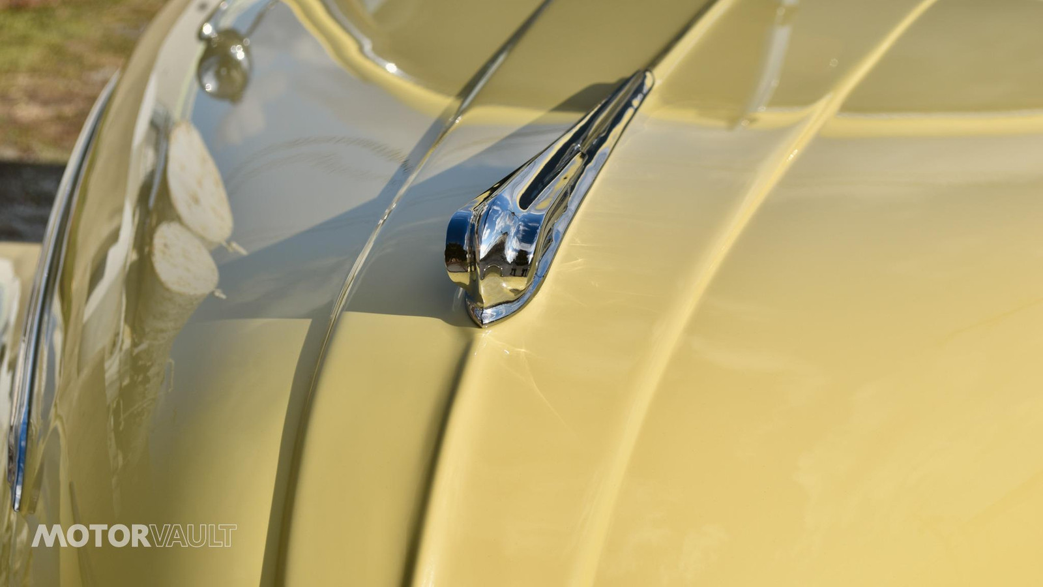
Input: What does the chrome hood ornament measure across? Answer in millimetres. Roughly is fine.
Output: I'd say 66 millimetres.
